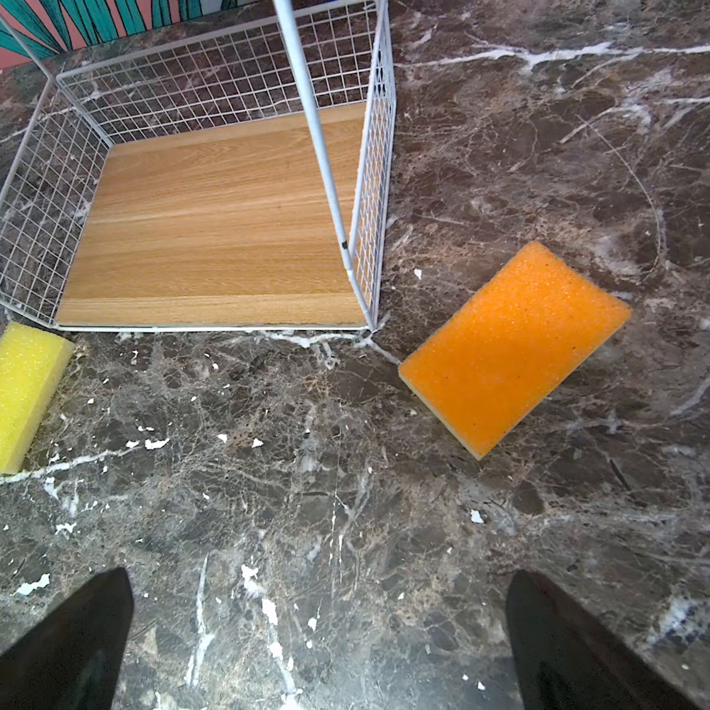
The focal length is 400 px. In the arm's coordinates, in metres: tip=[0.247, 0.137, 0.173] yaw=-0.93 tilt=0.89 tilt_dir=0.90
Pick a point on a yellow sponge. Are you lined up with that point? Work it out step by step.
Yellow sponge: at (10, 399)
Spot straight below the gripper: (392, 559)
Error right in the picture: about -0.314 m
Error up in the picture: about 0.116 m
Picture right, in the arm's axes = (cos(yaw), sin(yaw)) = (cos(-0.93), sin(-0.93)) = (0.598, -0.802)
Picture up, in the arm's axes = (-sin(yaw), cos(yaw)) = (0.802, 0.598)
Move = error right * picture right + error up * picture up = -0.314 * (0.598, -0.802) + 0.116 * (0.802, 0.598) = (-0.095, 0.321) m
Target = tip + move = (0.247, 0.137) + (-0.095, 0.321) = (0.152, 0.458) m
Distance to move = sqrt((-0.095)^2 + 0.321^2) = 0.335 m
Lined up (within 0.02 m)? 0.335 >= 0.02, so no
